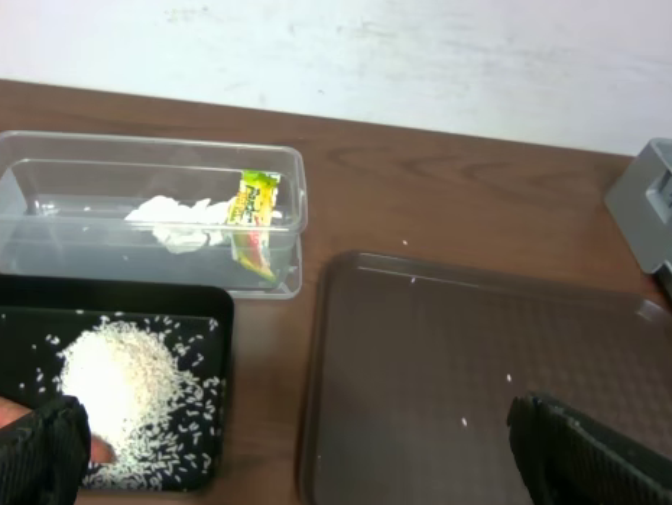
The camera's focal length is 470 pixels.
I'd like the distance from the camera to the spot at pixel [581, 401]. (Unit: m)
0.478
Is the spot at pixel [175, 427] at less than 0.9 meters from the camera?
Yes.
Depth reading at the spot at pixel [490, 227], in m?
0.636
Which is farther away in this picture, the spot at pixel [59, 226] or the spot at pixel [330, 220]?
spot at pixel [330, 220]
From the camera, how far is the spot at pixel [470, 125], in m?
0.769
Measure the straight-line distance from the spot at pixel [85, 16] to the spot at pixel [175, 427]. (Unit: m)
0.593
what is distance between the spot at pixel [581, 401] and the spot at pixel [490, 227]
(Unit: m)
0.241
